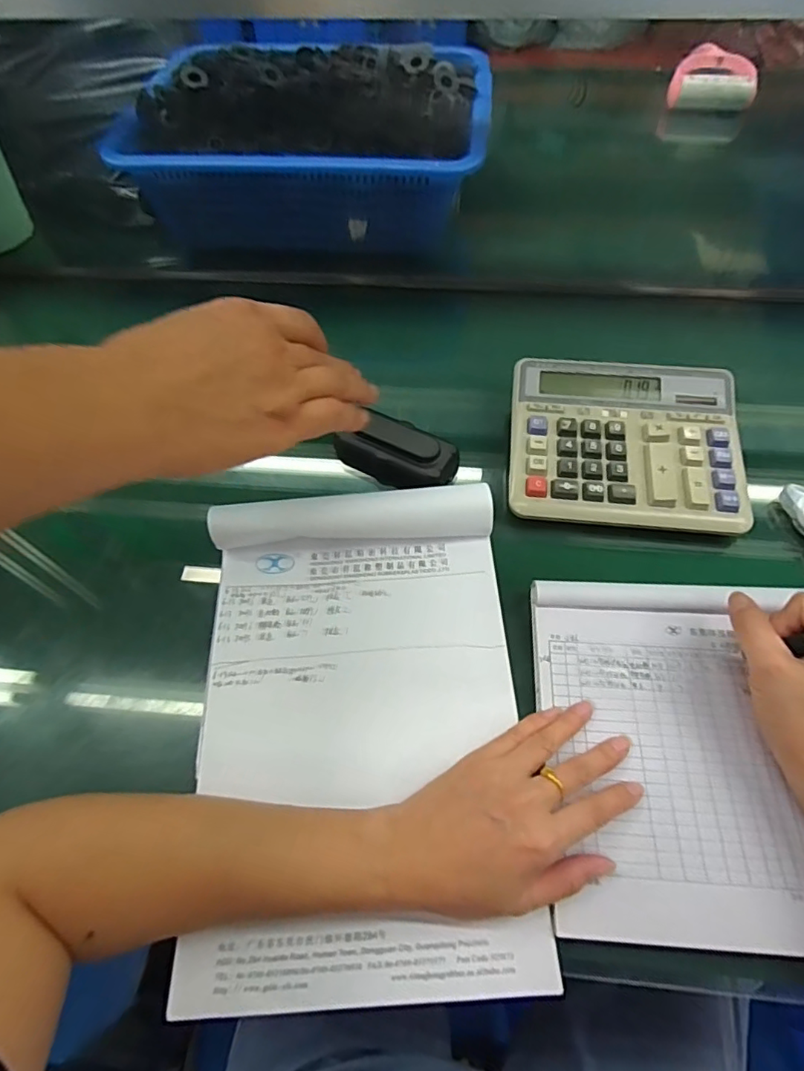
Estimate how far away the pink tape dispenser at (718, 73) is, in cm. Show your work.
Endpoints: (670, 79), (758, 78)
Physical size ≈ 13.2 cm
Size in the image = √((758 − 670)² + (79 − 78)²) = 88 px
Focal length ≈ 530 px
Depth = focal length × physical size / size in the image = 530 × 13.2 / 88 = 79.5 cm
